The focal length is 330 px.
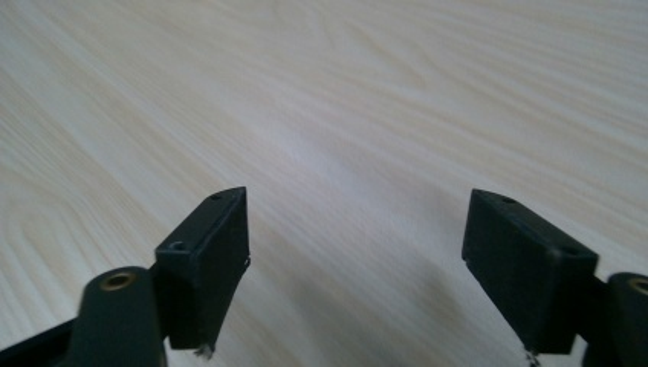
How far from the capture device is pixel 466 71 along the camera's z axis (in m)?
0.170

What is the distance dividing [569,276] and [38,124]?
9.07 inches

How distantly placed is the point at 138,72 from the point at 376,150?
0.144 metres

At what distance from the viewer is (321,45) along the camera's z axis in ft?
0.623

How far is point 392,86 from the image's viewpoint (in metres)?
0.169

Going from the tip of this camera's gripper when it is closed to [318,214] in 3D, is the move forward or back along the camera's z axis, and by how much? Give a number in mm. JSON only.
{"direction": "forward", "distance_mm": 22}

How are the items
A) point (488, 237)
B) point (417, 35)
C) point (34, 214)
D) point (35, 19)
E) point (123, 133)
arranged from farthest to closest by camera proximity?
point (35, 19)
point (417, 35)
point (123, 133)
point (34, 214)
point (488, 237)

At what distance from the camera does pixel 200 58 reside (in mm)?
191

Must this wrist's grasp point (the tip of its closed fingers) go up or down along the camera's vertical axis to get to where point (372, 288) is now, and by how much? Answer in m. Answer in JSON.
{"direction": "down", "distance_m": 0.031}

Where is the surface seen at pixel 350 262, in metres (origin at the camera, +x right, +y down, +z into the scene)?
(0.010, 0.029, 0.124)

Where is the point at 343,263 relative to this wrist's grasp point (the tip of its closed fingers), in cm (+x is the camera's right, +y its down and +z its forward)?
(-0.2, 2.3, 1.1)

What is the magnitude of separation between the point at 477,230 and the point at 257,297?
7.7 centimetres

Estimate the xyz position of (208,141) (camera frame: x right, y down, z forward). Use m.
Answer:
(-0.055, -0.020, 0.158)

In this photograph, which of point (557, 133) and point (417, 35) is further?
point (417, 35)

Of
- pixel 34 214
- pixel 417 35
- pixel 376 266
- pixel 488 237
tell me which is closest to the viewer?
pixel 488 237

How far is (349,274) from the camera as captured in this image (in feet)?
0.399

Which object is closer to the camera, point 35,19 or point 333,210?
point 333,210

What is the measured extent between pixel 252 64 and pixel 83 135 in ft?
0.308

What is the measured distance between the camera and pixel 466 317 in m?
0.111

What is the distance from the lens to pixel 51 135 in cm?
16.8

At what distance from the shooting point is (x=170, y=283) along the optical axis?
2.58 inches

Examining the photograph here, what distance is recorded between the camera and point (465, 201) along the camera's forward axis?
0.133 meters

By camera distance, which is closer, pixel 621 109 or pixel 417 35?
pixel 621 109

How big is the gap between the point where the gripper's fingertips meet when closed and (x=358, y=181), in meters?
0.031

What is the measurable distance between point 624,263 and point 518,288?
76 millimetres

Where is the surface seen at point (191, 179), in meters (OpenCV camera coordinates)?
(-0.059, -0.002, 0.148)

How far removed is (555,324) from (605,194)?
0.306ft
